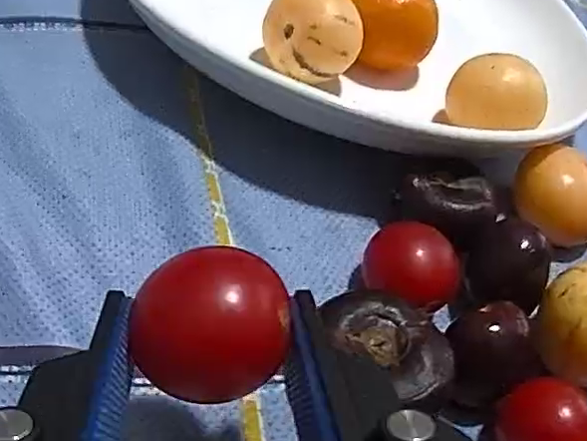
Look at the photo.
To push the orange at [395, 4] out of the shot without it ever being centred, should the camera turn right or left?
=> left
After a 90-degree clockwise rotation of the image, is the red tomato at [206, 328] positioned below or above the orange at [395, 4]?
=> above
